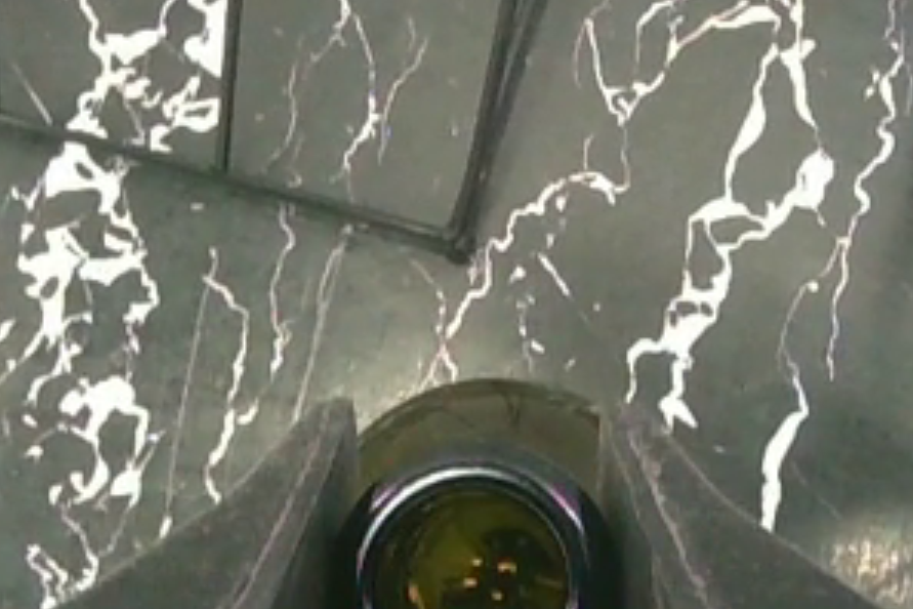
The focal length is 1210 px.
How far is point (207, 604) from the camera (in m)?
0.09
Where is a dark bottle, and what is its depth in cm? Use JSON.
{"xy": [474, 561], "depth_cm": 11.9}
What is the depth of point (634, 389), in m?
0.41
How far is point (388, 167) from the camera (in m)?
0.43
